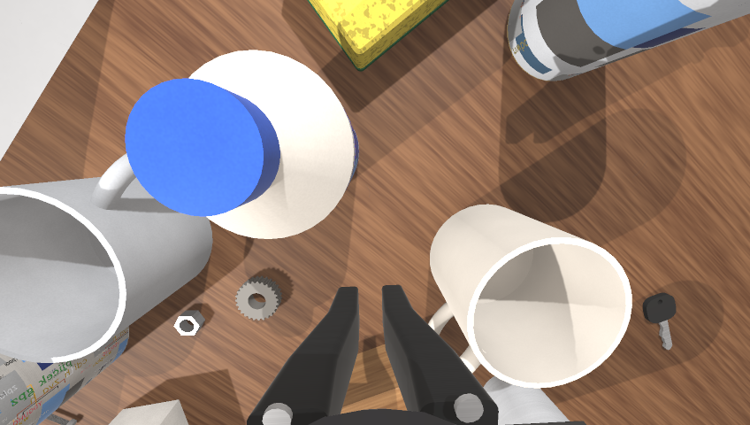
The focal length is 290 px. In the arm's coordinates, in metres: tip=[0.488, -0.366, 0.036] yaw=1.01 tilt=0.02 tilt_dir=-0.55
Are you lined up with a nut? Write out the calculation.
Nut: pixel (187, 328)
Going straight down, the gripper lands at: (368, 237)
Error right in the picture: about -0.140 m
Error up in the picture: about -0.065 m
Picture right, in the arm's axes = (cos(yaw), sin(yaw)) = (cos(1.01), sin(1.01)) = (0.532, 0.847)
Picture up, in the arm's axes = (-sin(yaw), cos(yaw)) = (-0.847, 0.532)
Move = error right * picture right + error up * picture up = -0.140 * (0.532, 0.847) + (-0.065) * (-0.847, 0.532) = (-0.019, -0.153) m
Goal = tip + move = (0.488, -0.366) + (-0.019, -0.153) = (0.469, -0.519) m
Length of the move = sqrt((-0.019)^2 + (-0.153)^2) = 0.154 m
Lined up (within 0.02 m)? 0.154 >= 0.02, so no
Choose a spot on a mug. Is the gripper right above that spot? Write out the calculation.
Mug: pixel (530, 297)
Going straight down, the gripper lands at: (368, 237)
Error right in the picture: about 0.113 m
Error up in the picture: about -0.043 m
Picture right, in the arm's axes = (cos(yaw), sin(yaw)) = (cos(1.01), sin(1.01)) = (0.532, 0.847)
Picture up, in the arm's axes = (-sin(yaw), cos(yaw)) = (-0.847, 0.532)
Move = error right * picture right + error up * picture up = 0.113 * (0.532, 0.847) + (-0.043) * (-0.847, 0.532) = (0.097, 0.073) m
Goal = tip + move = (0.488, -0.366) + (0.097, 0.073) = (0.585, -0.293) m
Length of the move = sqrt(0.097^2 + 0.073^2) = 0.121 m
Lined up (within 0.02 m)? 0.121 >= 0.02, so no
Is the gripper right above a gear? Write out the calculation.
Gear: pixel (255, 305)
Going straight down, the gripper lands at: (368, 237)
Error right in the picture: about -0.086 m
Error up in the picture: about -0.048 m
Picture right, in the arm's axes = (cos(yaw), sin(yaw)) = (cos(1.01), sin(1.01)) = (0.532, 0.847)
Picture up, in the arm's axes = (-sin(yaw), cos(yaw)) = (-0.847, 0.532)
Move = error right * picture right + error up * picture up = -0.086 * (0.532, 0.847) + (-0.048) * (-0.847, 0.532) = (-0.005, -0.098) m
Goal = tip + move = (0.488, -0.366) + (-0.005, -0.098) = (0.483, -0.464) m
Length of the move = sqrt((-0.005)^2 + (-0.098)^2) = 0.098 m
Lined up (within 0.02 m)? 0.098 >= 0.02, so no
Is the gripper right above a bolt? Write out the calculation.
Bolt: pixel (61, 420)
Going straight down, the gripper lands at: (368, 237)
Error right in the picture: about -0.252 m
Error up in the picture: about -0.143 m
Picture right, in the arm's axes = (cos(yaw), sin(yaw)) = (cos(1.01), sin(1.01)) = (0.532, 0.847)
Picture up, in the arm's axes = (-sin(yaw), cos(yaw)) = (-0.847, 0.532)
Move = error right * picture right + error up * picture up = -0.252 * (0.532, 0.847) + (-0.143) * (-0.847, 0.532) = (-0.013, -0.290) m
Goal = tip + move = (0.488, -0.366) + (-0.013, -0.290) = (0.475, -0.656) m
Length of the move = sqrt((-0.013)^2 + (-0.290)^2) = 0.290 m
Lined up (within 0.02 m)? 0.290 >= 0.02, so no
